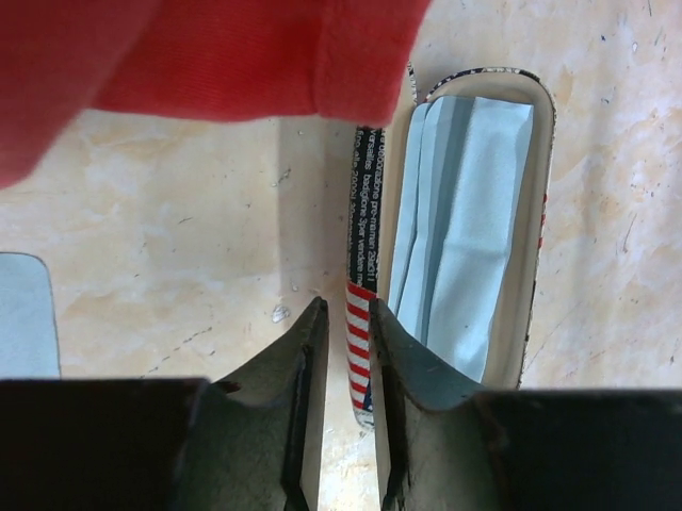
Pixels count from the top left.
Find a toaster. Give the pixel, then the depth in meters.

I don't see a toaster.

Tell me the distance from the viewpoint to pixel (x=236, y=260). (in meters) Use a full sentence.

Pixel (x=236, y=260) is at a depth of 0.188 meters.

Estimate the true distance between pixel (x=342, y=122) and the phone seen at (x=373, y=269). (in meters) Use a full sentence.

I don't see a phone.

